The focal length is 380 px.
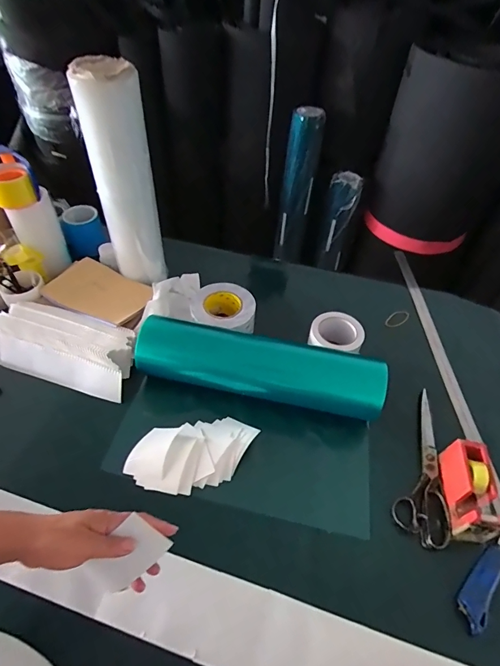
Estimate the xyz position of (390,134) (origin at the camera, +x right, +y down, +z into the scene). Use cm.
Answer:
(48.1, -67.8, 130.3)

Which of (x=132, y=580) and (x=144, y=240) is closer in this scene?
(x=132, y=580)

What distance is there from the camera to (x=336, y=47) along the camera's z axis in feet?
3.867

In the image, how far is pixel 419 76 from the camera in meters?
1.146

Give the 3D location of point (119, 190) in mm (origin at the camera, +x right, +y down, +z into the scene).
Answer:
(-260, -283, 758)

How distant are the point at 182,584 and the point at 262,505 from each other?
0.173 metres

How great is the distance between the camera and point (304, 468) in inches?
27.34

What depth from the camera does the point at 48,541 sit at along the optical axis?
40.1 cm

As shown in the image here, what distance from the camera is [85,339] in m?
0.774

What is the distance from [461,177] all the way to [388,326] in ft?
2.670

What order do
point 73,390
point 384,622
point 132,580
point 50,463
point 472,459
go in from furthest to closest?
point 73,390 → point 50,463 → point 472,459 → point 384,622 → point 132,580

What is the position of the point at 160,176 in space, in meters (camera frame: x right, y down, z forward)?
(-0.308, -0.543, 1.316)

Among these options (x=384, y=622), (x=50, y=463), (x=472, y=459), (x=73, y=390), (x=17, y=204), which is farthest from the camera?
(x=17, y=204)

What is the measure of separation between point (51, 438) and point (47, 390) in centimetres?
10.0

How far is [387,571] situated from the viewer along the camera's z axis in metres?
0.572

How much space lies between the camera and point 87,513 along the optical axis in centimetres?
44.3

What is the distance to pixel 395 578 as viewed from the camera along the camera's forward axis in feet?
1.857

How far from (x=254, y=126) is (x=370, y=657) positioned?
142.0 cm

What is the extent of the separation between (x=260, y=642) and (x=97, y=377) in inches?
19.42

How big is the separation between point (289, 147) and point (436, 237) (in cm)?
66.7

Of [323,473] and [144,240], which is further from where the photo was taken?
[144,240]

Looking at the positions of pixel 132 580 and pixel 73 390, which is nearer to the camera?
pixel 132 580

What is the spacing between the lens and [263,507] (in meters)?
0.649
